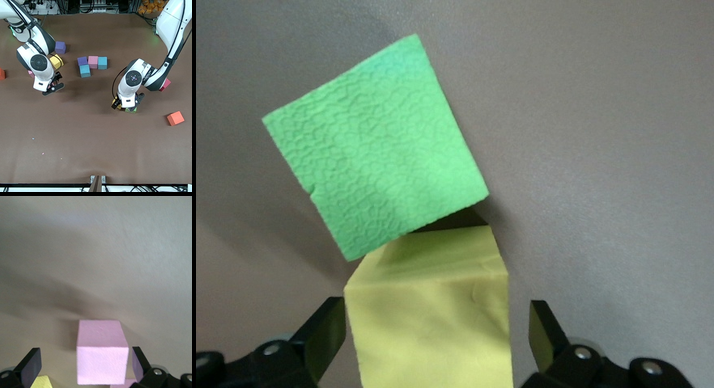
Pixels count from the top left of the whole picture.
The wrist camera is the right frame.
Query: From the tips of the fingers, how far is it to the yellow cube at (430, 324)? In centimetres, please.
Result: 4.6 cm
